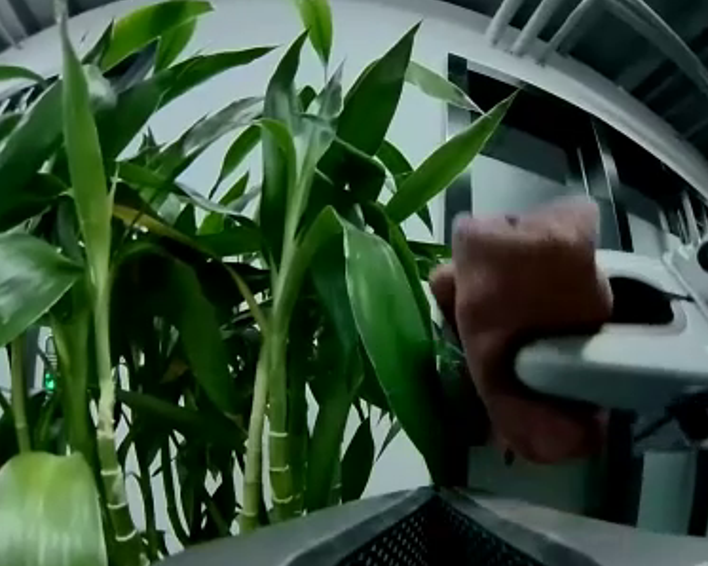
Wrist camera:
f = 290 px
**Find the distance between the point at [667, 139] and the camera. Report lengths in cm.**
109.5

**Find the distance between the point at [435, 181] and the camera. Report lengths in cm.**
26.5

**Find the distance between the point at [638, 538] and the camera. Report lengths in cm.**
2.6

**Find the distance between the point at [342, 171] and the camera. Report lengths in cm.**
23.9

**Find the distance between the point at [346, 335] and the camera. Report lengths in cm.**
18.3

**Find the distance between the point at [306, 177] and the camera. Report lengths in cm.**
20.9

